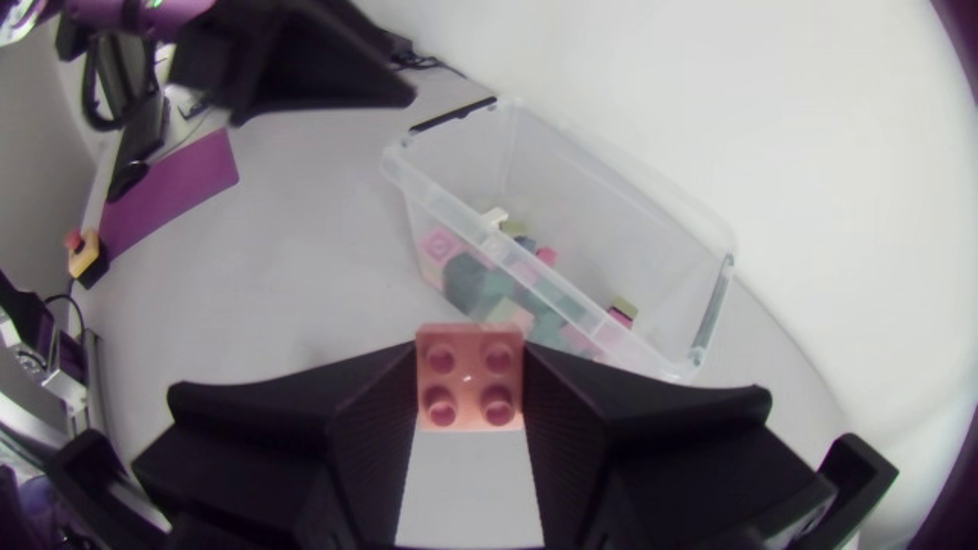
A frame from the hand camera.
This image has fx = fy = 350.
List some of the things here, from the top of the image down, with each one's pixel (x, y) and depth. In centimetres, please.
- teal toy brick: [463, 275], 31.0 cm
- clear plastic container: [639, 280], 35.6 cm
- teal toy brick: [495, 283], 27.2 cm
- teal toy brick: [544, 287], 20.5 cm
- teal toy brick: [529, 300], 24.7 cm
- teal toy brick: [570, 307], 19.7 cm
- teal toy brick: [547, 326], 25.2 cm

